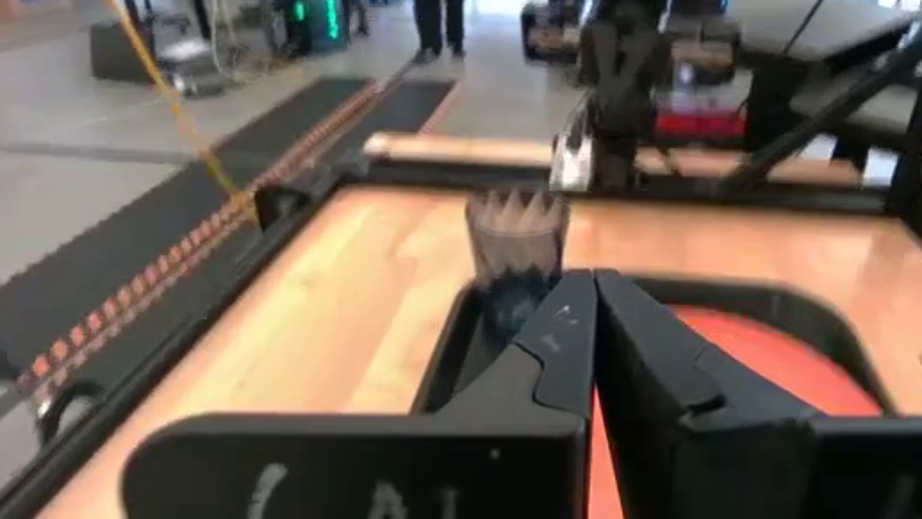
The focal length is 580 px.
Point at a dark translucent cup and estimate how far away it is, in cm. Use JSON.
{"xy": [518, 216], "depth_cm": 53.8}
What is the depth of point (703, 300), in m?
0.565
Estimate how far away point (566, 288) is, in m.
0.097
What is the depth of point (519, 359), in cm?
7.0
